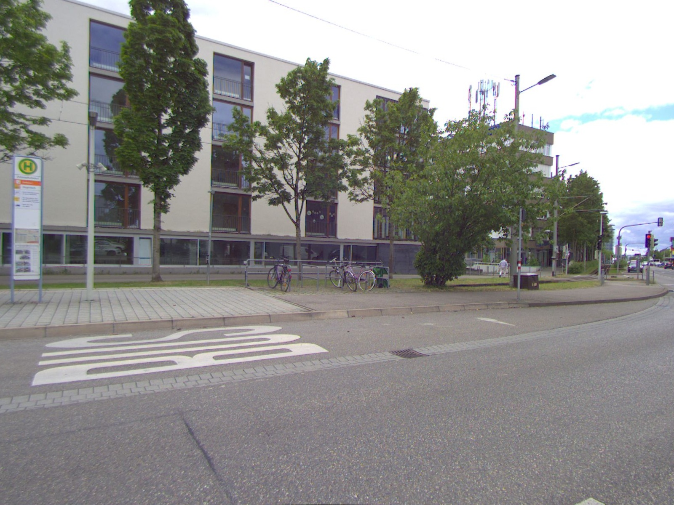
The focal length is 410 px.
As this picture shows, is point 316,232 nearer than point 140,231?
No

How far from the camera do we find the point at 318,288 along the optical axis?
13.7 m

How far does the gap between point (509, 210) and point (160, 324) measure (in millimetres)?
11761

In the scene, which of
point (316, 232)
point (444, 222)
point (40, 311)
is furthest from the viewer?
point (316, 232)

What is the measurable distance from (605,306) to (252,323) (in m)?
11.8

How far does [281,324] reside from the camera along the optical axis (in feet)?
27.4

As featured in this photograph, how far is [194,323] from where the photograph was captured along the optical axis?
314 inches

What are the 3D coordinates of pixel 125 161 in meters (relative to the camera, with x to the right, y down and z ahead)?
(-8.45, -3.51, 16.41)

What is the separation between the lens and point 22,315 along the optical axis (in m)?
7.25

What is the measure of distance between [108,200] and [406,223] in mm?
18794

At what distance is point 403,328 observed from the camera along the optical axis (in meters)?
8.48

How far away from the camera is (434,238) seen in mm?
16833

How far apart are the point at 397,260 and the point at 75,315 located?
83.8ft

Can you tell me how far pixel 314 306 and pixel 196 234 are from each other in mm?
15749

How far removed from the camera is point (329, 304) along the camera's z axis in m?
10.1

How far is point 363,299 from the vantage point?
11.4 metres

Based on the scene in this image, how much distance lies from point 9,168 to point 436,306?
10576 mm

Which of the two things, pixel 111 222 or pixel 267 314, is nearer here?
pixel 267 314

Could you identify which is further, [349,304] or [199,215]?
[199,215]

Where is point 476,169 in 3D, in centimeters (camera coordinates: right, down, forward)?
(477, -273, 1435)

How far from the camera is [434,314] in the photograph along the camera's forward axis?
34.7ft

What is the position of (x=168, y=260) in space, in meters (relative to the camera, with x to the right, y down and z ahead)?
(-11.22, 0.52, 27.32)

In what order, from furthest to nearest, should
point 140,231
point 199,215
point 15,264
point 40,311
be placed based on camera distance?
point 199,215 > point 140,231 > point 15,264 > point 40,311
